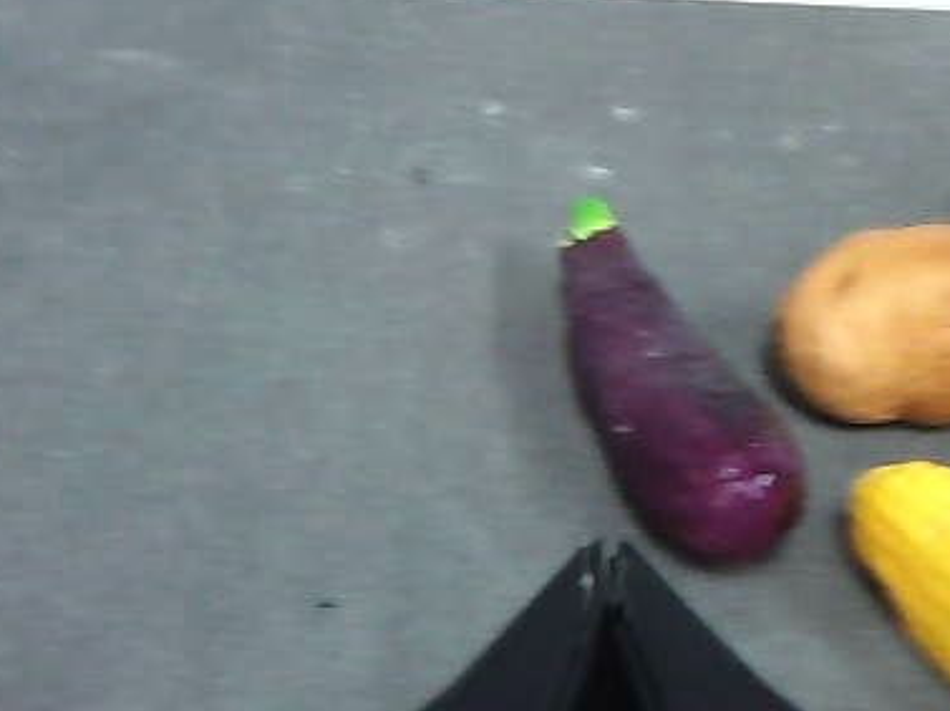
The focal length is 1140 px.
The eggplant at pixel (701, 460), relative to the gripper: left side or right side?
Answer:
Right.
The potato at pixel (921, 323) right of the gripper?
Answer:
Yes.
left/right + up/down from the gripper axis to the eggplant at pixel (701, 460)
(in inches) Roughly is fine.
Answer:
Right: 1 inch, then down: 2 inches.
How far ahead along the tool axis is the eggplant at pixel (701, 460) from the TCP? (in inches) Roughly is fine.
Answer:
Around 5 inches.
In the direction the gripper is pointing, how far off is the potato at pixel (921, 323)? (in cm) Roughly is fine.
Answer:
Around 20 centimetres.
